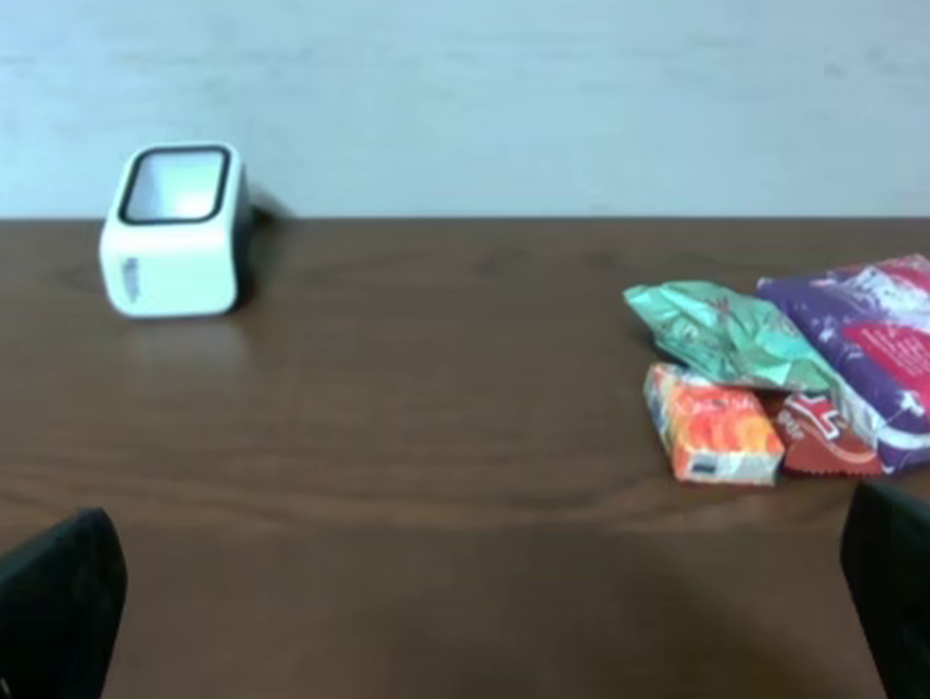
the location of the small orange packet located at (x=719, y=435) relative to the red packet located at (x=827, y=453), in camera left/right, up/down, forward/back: 5 centimeters left, 1 centimeter up and 0 centimeters forward
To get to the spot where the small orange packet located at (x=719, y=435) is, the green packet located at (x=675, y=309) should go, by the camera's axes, 1 centimeter right, 6 centimeters down and 6 centimeters back.
